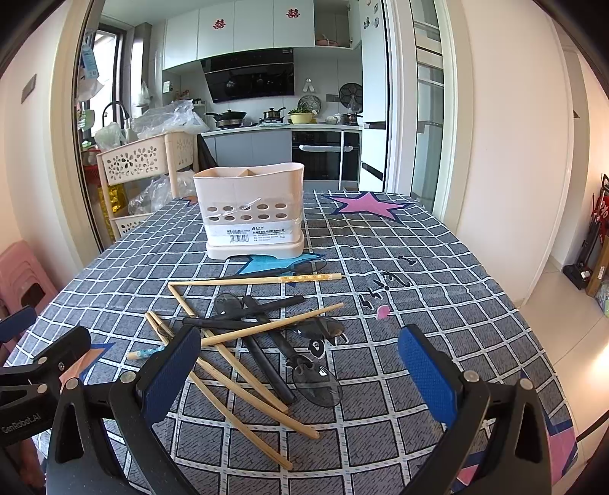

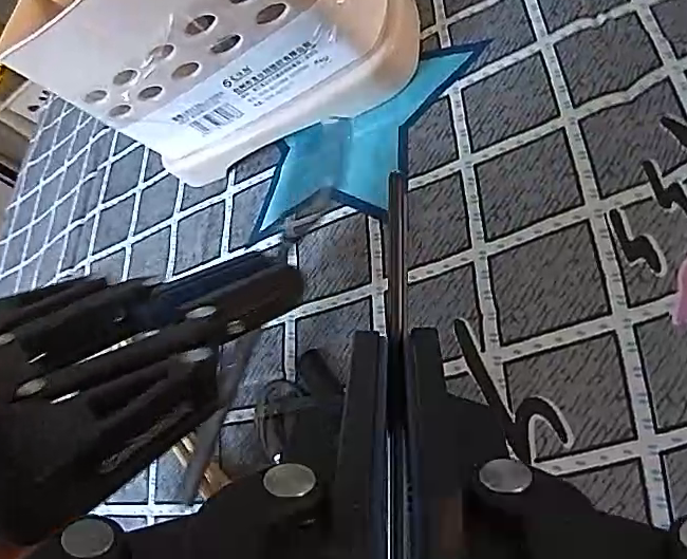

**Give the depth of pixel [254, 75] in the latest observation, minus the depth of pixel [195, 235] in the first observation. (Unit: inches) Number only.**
-6.2

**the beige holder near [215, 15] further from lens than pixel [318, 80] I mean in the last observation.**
no

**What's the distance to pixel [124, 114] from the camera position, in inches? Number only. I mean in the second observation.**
11.5

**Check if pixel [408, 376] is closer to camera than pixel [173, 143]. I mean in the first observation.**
yes

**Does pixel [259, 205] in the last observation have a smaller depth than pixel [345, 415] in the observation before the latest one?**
no

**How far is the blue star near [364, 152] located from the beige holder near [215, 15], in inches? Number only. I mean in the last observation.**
3.4

